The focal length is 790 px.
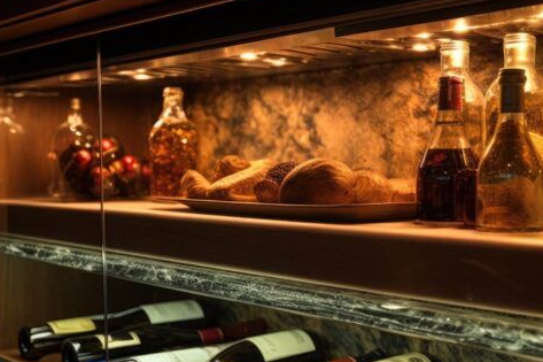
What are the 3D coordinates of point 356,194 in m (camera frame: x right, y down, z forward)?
(0.11, 0.02, 1.00)

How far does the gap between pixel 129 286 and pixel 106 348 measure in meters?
0.10

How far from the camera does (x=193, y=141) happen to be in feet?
4.61

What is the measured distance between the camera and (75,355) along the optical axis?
139 centimetres

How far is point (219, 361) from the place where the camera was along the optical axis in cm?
125

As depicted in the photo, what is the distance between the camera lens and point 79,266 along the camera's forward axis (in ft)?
4.32

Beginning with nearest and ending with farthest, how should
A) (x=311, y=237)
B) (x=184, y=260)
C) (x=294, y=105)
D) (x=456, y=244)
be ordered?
(x=456, y=244) → (x=311, y=237) → (x=184, y=260) → (x=294, y=105)

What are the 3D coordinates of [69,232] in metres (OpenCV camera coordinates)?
(-0.35, 0.09, 1.38)

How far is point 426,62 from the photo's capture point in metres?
1.16

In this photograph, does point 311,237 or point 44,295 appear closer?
point 311,237

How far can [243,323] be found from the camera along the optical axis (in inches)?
55.9

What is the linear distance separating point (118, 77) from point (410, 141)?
0.46m

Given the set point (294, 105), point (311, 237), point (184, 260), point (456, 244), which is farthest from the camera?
point (294, 105)

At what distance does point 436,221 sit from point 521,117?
149mm

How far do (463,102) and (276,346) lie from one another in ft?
1.75

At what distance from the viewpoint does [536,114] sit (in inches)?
36.1

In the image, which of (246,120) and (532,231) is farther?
(246,120)

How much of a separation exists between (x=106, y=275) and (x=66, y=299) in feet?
0.89

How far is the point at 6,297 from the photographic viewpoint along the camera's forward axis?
1620 mm

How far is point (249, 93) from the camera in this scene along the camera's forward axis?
1.46 m

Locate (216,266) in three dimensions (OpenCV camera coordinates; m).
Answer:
(-0.07, 0.11, 1.06)

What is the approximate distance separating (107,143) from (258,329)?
41 centimetres

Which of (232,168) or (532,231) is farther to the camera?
(232,168)
